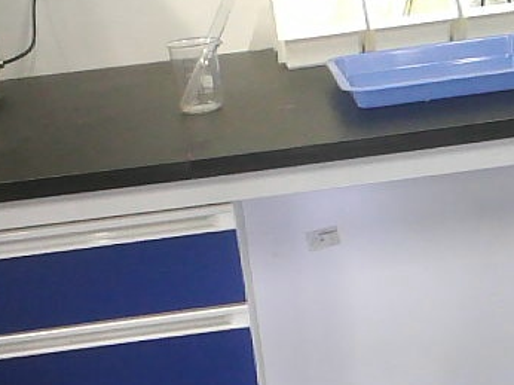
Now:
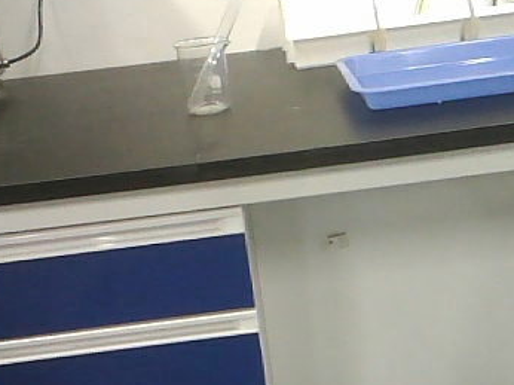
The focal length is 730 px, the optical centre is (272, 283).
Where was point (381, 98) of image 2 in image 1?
[369, 97]
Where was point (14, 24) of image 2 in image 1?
[8, 25]
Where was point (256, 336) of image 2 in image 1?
[247, 331]
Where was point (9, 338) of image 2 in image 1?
[5, 333]
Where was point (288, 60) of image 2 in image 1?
[280, 60]
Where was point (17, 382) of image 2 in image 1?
[13, 377]
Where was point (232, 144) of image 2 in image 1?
[224, 142]
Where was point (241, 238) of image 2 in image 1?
[232, 234]
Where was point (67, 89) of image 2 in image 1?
[61, 89]
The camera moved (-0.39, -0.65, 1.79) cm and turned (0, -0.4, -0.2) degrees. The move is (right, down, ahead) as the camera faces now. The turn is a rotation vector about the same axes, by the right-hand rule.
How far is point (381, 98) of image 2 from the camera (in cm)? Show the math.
Match in image 1: (369, 97)
Lens distortion: small
With the camera's turn undone = (369, 97) rotated by (0, 0.4, 0.2) degrees = (375, 97)
Parallax in x = 375 - 381 = -6 px, too small to triangulate
Estimated depth ~ 95.4 cm
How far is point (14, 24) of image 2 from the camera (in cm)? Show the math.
Match in image 1: (8, 25)
Lens distortion: small
With the camera's turn undone = (8, 25) rotated by (0, 0.4, 0.2) degrees = (15, 25)
Parallax in x = 15 - 14 = 1 px, too small to triangulate
Estimated depth ~ 146.2 cm
